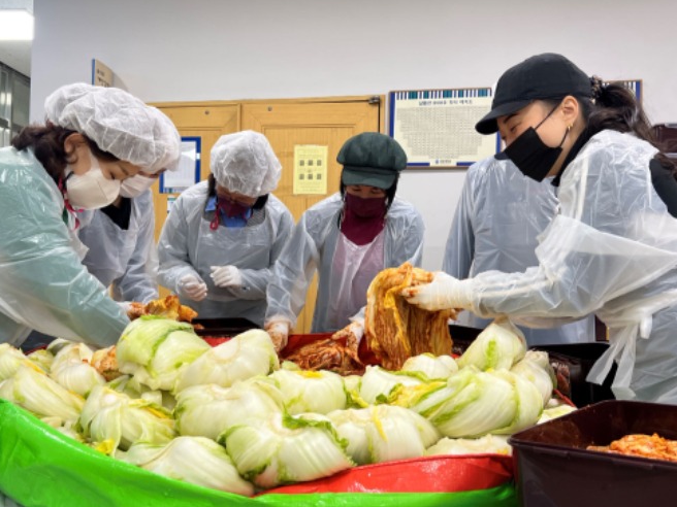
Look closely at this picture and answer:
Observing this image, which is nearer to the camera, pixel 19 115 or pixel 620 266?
pixel 620 266

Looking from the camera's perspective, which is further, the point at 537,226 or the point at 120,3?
the point at 120,3

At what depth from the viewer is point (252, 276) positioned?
3078mm

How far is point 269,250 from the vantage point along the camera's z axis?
10.6 feet

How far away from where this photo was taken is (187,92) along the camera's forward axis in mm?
4866

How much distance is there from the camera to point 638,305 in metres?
1.58

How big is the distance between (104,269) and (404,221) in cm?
148

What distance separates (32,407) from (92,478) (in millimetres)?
351

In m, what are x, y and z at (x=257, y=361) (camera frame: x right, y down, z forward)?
(-0.17, 0.22, 1.26)

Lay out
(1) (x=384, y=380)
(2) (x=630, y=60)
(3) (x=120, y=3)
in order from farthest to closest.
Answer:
(3) (x=120, y=3) → (2) (x=630, y=60) → (1) (x=384, y=380)

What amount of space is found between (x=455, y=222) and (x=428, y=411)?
2.08m

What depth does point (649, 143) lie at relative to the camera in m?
1.70

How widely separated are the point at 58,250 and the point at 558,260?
1.31 metres

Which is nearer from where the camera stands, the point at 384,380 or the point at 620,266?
the point at 384,380

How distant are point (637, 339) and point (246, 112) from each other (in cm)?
370

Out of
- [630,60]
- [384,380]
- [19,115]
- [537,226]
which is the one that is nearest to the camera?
[384,380]

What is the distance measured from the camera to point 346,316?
287cm

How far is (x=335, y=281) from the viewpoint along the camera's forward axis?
2892 mm

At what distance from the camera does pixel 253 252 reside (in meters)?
3.20

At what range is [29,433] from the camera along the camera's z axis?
1005 millimetres

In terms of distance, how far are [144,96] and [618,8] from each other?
11.6 feet

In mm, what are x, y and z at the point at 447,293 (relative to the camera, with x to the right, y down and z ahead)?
(300, 109, 1709)

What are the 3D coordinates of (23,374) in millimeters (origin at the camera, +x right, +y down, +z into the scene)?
(-630, 242, 1231)
